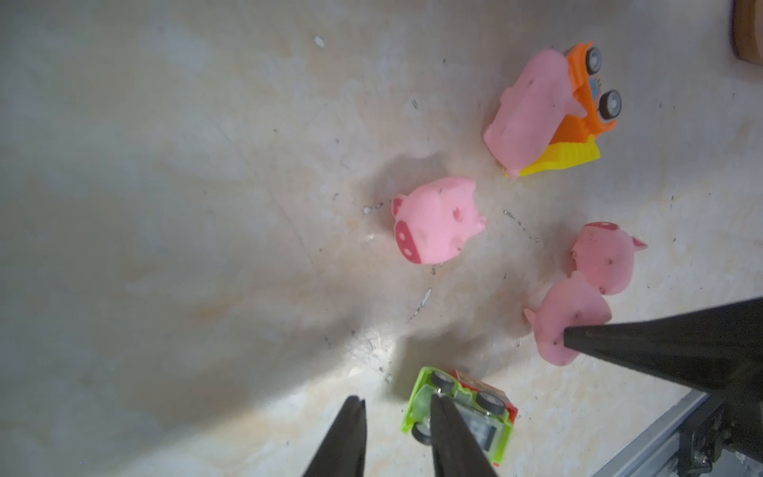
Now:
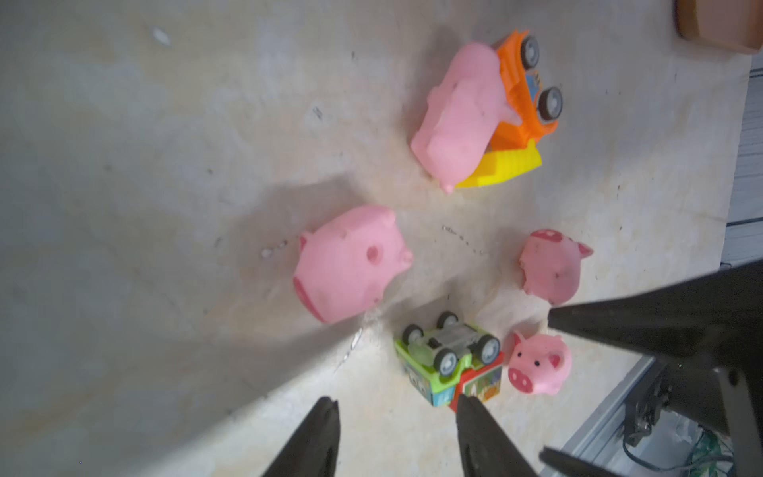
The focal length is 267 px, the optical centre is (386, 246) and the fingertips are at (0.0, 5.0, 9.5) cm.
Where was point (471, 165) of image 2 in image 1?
[539, 150]
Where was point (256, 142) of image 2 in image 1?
[369, 122]
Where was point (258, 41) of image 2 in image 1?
[380, 47]
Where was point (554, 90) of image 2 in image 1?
[614, 92]
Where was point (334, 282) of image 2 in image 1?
[430, 227]
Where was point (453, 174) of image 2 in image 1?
[522, 158]
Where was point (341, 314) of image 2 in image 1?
[434, 255]
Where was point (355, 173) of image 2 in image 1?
[437, 154]
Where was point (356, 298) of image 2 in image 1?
[444, 245]
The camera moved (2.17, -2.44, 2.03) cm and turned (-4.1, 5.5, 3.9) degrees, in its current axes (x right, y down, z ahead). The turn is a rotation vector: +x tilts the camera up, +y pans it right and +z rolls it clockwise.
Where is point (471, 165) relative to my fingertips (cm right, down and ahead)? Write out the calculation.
Same point in image 1: (539, 150)
Lens distortion: small
With the camera's turn undone = (539, 150) rotated by (4.1, -5.5, -3.9) degrees = (503, 124)
Parallax in y = 124 − 165 = -41 px
Pixels from centre = 124 − 246 = -122 px
Depth = (focal length × move down − pixels from centre × move ahead) ÷ parallax = (267 × (-2.44) − (-122) × 2.03) ÷ (-41) = (-651.48 − (-247.66)) ÷ (-41) = -403.82 ÷ (-41) = 9.8 cm
Right of the camera ≈ 3.1 cm
Down from the camera ≈ -2.8 cm
From the fingertips = (right, down, depth) − fingertips = (3.1, -2.8, 9.8) − (0.0, 5.0, 9.5) = (3.1, -7.8, 0.3) cm
Between the fingers? no
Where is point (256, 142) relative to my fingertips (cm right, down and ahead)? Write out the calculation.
Same point in image 1: (369, 122)
Lens distortion: small
With the camera's turn undone = (369, 122) rotated by (4.1, -5.5, -3.9) degrees = (332, 99)
Parallax in x = 332 − 256 = 76 px
Pixels from centre = 332 − 386 = -54 px
Depth = (focal length × move right − pixels from centre × move ahead) ÷ parallax = (267 × 2.17 − (-54) × 2.03) ÷ 76 = (579.39 − (-109.62)) ÷ 76 = 689.01 ÷ 76 = 9.1 cm
Right of the camera ≈ -4.5 cm
Down from the camera ≈ -3.3 cm
From the fingertips = (right, down, depth) − fingertips = (-4.5, -3.3, 9.1) − (0.0, 5.0, 9.5) = (-4.5, -8.3, -0.4) cm
Between the fingers? no
